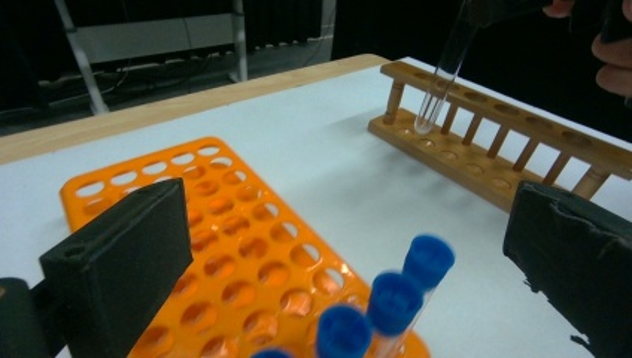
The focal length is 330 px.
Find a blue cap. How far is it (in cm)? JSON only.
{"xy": [395, 300], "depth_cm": 10.3}
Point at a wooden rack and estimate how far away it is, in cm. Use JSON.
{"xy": [470, 163], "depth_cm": 35.1}
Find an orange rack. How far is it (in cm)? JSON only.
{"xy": [260, 284], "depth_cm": 18.0}
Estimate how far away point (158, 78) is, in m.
1.921
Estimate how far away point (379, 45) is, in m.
1.382
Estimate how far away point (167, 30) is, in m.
1.559
